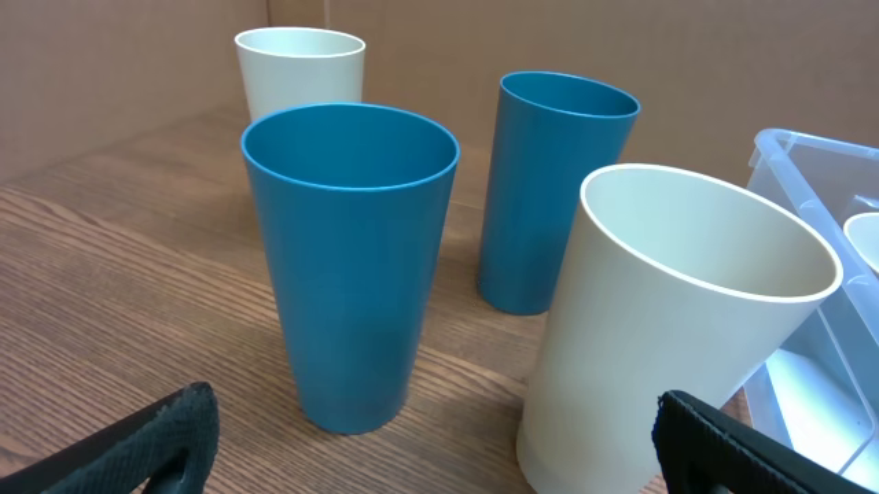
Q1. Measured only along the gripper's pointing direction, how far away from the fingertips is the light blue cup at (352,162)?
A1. 16.1 cm along the approach axis.

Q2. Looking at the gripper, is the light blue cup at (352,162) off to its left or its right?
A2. Easy: left.

